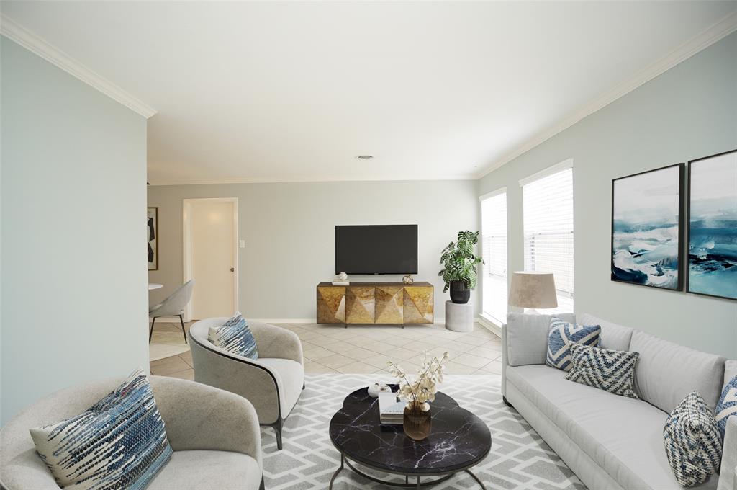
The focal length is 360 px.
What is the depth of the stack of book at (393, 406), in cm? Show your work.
Opposite edges: (392, 392), (392, 424)
Physical span ≈ 18.1 cm
Apparent span = 424 − 392 = 32 px
Distance = focal length × physical span / apparent span = 360 × 18.1 / 32 = 203.6 cm
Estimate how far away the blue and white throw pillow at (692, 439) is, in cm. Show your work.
Opposite edges: (678, 403), (706, 481)
Physical span ≈ 32.2 cm
Apparent span = √((706 − 678)² + (481 − 403)²) = 83 px
Distance = focal length × physical span / apparent span = 360 × 32.2 / 83 = 139.7 cm
